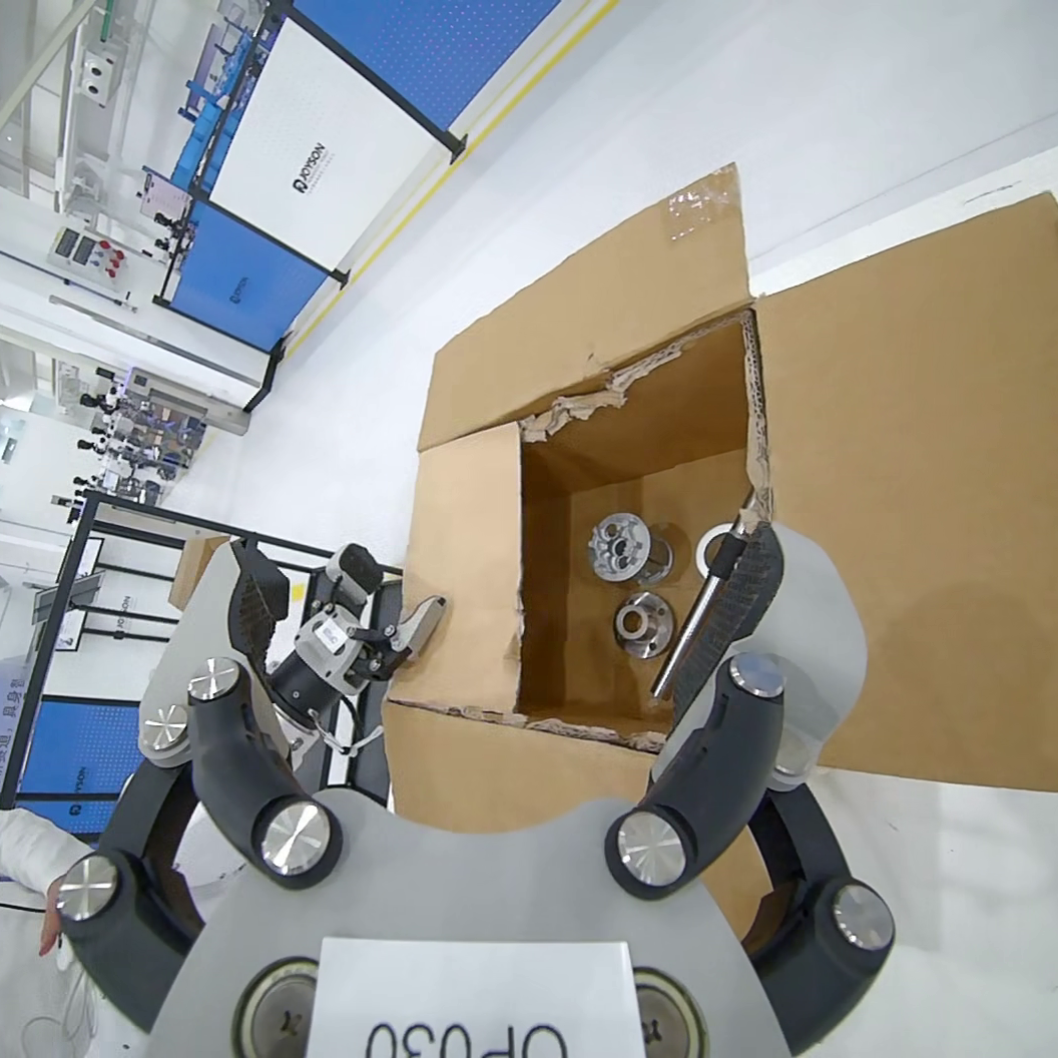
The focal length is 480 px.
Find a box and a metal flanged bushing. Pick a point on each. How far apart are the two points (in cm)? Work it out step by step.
Box: pixel (919, 409), depth ≈ 18.2 cm
Metal flanged bushing: pixel (642, 622), depth ≈ 40.6 cm
Offset across the image ≈ 14.6 cm
Depth offset = 40.6 − 18.2 = 22.4 cm
Straight-line distance = √(offset across the image² + depth offset²) = √(14.6² + 22.4²) = 26.7 cm
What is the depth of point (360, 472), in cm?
259.4
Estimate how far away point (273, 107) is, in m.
2.532
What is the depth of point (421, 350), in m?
2.413
